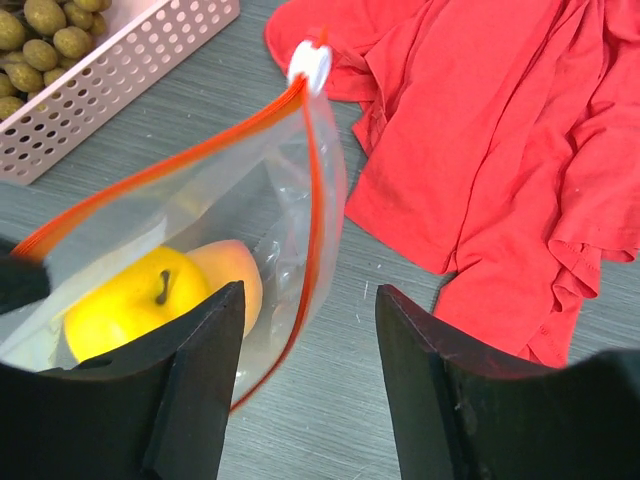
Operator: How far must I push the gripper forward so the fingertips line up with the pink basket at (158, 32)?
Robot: about 25.8cm
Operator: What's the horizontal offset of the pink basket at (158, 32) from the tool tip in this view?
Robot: left by 12.7cm
